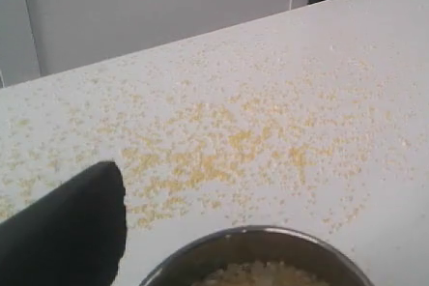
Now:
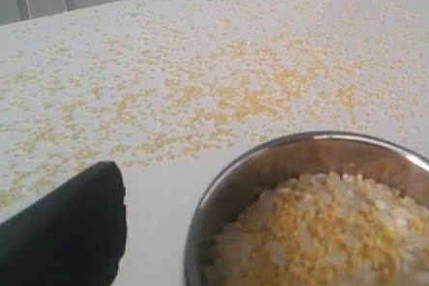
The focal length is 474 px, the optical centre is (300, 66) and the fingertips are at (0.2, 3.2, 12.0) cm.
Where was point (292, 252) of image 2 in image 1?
out of view
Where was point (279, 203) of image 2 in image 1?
out of view
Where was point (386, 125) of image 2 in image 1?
[334, 183]
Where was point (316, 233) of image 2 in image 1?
out of view
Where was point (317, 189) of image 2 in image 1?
[241, 280]
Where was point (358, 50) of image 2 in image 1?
[313, 107]
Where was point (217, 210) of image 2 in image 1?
out of view
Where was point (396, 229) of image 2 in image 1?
out of view
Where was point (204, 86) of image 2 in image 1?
[161, 153]
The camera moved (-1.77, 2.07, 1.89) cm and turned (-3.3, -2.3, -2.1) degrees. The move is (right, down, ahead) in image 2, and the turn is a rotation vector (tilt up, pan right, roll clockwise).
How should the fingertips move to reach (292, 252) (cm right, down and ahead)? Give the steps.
In image 1: out of view, so can't triangulate
Estimated depth ≈ 10.4 cm
Right of the camera = (x - centre x) · depth / focal length = (292 - 300) · 10.4 / 474 = -0.2 cm
Down from the camera = (y - centre y) · depth / focal length = (252 - 66) · 10.4 / 474 = 4.1 cm
Offset = (right, down, depth) - fingertips = (-0.2, 4.1, 10.4) - (0.2, 3.2, 12.0) = (-0.4, 0.9, -1.6) cm
Would closing now pinch that exact spot? yes
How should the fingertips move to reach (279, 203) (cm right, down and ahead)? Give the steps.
In image 1: out of view, so can't triangulate
Estimated depth ≈ 11.7 cm
Right of the camera = (x - centre x) · depth / focal length = (279 - 300) · 11.7 / 474 = -0.5 cm
Down from the camera = (y - centre y) · depth / focal length = (203 - 66) · 11.7 / 474 = 3.4 cm
Offset = (right, down, depth) - fingertips = (-0.5, 3.4, 11.7) - (0.2, 3.2, 12.0) = (-0.7, 0.2, -0.3) cm
Would closing now pinch that exact spot? yes
